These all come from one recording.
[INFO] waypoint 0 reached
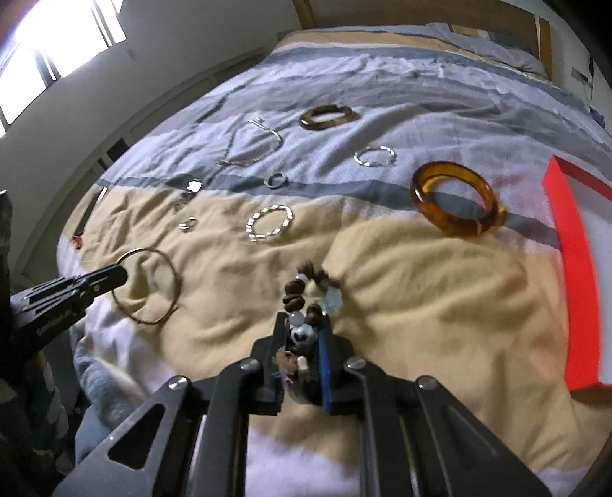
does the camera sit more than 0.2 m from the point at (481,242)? No.
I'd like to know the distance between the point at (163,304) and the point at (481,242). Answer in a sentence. They're about 0.254 m apart.
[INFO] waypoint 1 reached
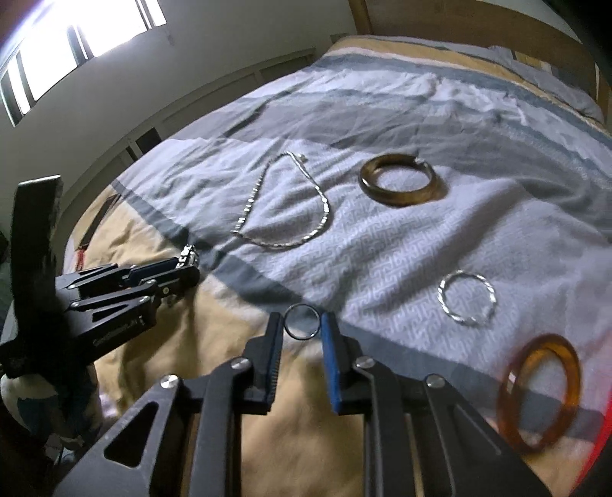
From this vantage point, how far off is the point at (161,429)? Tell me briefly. 0.040 m, roughly.
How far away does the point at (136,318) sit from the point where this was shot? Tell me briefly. Somewhere near 0.106 m.
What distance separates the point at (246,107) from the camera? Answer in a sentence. I'd estimate 0.514 m.
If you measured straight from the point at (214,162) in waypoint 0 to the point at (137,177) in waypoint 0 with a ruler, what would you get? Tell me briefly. approx 0.231 m
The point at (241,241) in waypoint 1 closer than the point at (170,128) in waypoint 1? Yes.
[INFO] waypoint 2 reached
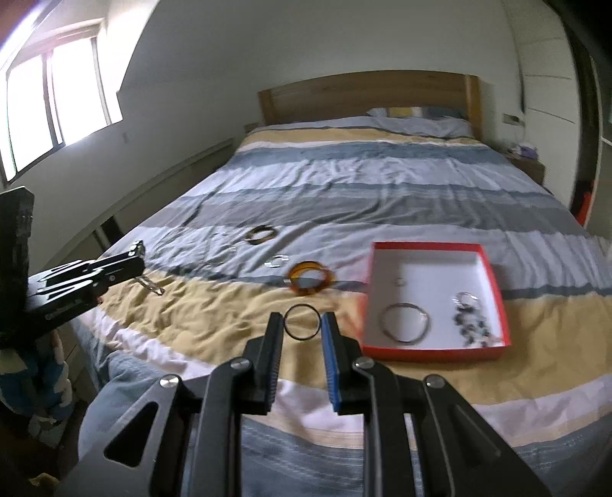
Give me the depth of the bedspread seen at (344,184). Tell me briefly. Estimated at 0.733 m.
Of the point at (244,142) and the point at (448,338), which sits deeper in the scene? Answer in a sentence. The farther one is the point at (244,142).
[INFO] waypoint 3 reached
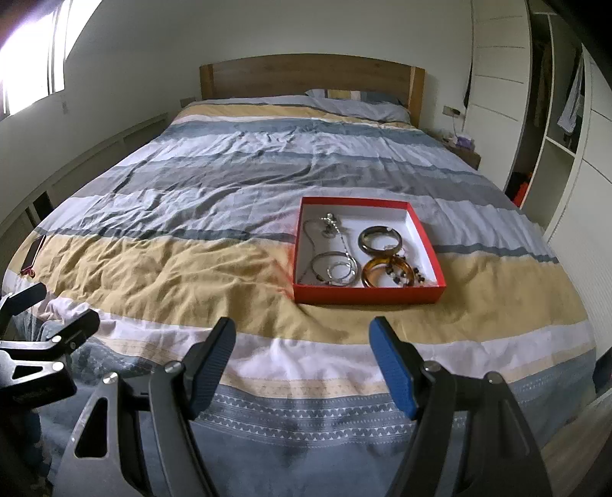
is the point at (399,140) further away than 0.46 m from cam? Yes.
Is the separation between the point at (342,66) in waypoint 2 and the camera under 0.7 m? No.
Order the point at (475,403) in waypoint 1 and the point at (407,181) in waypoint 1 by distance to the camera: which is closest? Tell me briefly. Closer: the point at (475,403) in waypoint 1
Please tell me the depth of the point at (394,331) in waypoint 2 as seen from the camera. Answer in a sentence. The point at (394,331) in waypoint 2 sits about 0.298 m away.
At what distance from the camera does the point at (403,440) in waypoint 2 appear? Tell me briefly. About 0.040 m from the camera.
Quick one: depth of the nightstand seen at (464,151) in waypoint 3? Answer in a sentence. The depth is 1.379 m.
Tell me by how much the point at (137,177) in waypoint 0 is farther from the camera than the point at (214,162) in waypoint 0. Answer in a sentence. The gap is 0.083 m.
